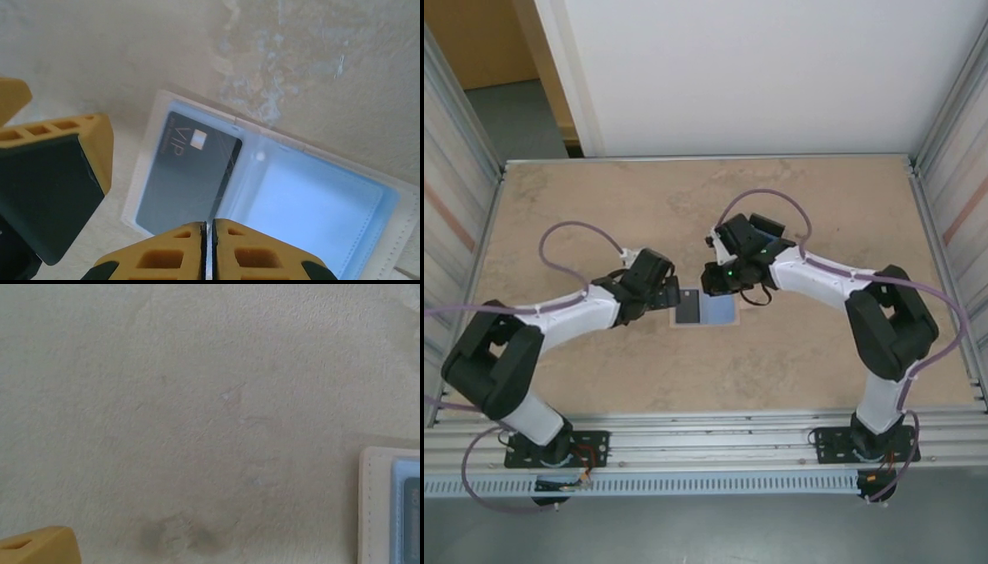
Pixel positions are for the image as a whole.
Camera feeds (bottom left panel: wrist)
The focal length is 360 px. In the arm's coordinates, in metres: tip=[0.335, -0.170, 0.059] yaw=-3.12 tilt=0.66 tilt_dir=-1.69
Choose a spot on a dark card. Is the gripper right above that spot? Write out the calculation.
Dark card: at (418, 556)
Spot straight below the gripper: (237, 520)
Offset right in the image ≈ 0.070 m
Offset up in the image ≈ -0.014 m
Image right, in the arm's axes = (cos(yaw), sin(yaw)) = (cos(-3.12), sin(-3.12)) = (-1.000, -0.022)
Image up, in the arm's axes = (-sin(yaw), cos(yaw)) = (0.022, -1.000)
Move = offset right × image right + offset up × image up = 0.070 × (-1.000, -0.022) + (-0.014) × (0.022, -1.000) = (-0.070, 0.012) m
Target = tip + move = (0.335, -0.170) + (-0.070, 0.012) = (0.265, -0.158) m
Length of the move = √((-0.070)² + 0.012²) = 0.071 m
Lined up (within 0.02 m)? 0.071 ≥ 0.02, so no
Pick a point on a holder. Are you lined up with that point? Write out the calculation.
Holder: at (373, 538)
Spot straight below the gripper: (237, 520)
Offset right in the image ≈ 0.054 m
Offset up in the image ≈ -0.007 m
Image right, in the arm's axes = (cos(yaw), sin(yaw)) = (cos(-3.12), sin(-3.12)) = (-1.000, -0.022)
Image up, in the arm's axes = (-sin(yaw), cos(yaw)) = (0.022, -1.000)
Move = offset right × image right + offset up × image up = 0.054 × (-1.000, -0.022) + (-0.007) × (0.022, -1.000) = (-0.054, 0.006) m
Target = tip + move = (0.335, -0.170) + (-0.054, 0.006) = (0.281, -0.164) m
Length of the move = √((-0.054)² + 0.006²) = 0.054 m
Lined up (within 0.02 m)? 0.054 ≥ 0.02, so no
